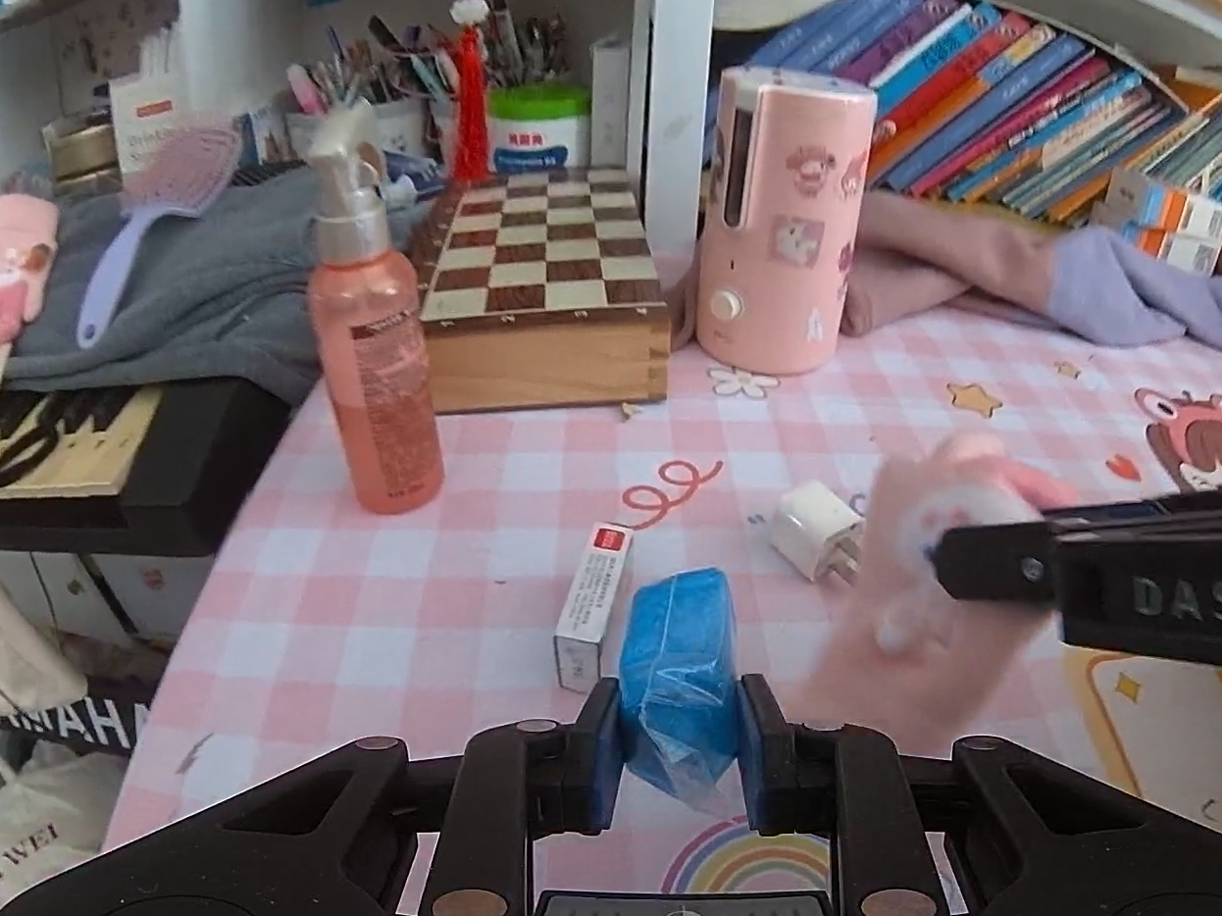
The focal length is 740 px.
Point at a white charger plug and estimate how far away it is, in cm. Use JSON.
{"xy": [818, 533], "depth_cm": 28.1}
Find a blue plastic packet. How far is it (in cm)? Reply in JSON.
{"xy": [676, 660], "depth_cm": 13.2}
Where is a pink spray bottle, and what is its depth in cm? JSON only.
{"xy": [377, 361], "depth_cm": 25.2}
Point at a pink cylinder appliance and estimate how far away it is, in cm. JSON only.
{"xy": [784, 224], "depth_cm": 34.6}
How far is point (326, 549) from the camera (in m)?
0.284
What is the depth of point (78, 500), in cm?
28.3
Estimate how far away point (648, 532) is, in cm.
30.8
